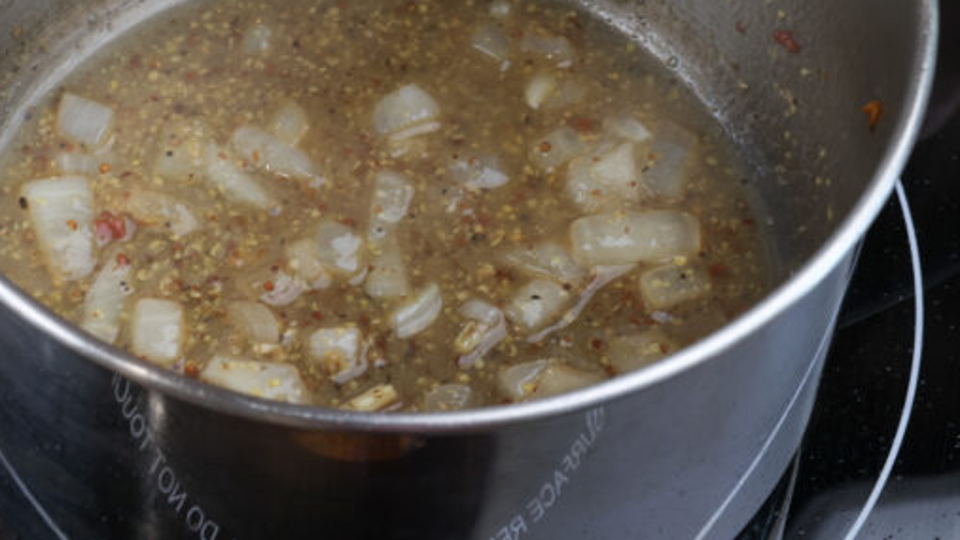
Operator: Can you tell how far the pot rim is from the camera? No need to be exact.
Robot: 323 mm.
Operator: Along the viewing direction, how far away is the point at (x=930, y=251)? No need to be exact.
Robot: 429 mm.
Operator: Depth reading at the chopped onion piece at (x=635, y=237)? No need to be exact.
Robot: 451 mm.
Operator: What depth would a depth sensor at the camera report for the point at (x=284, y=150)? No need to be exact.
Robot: 468 mm.
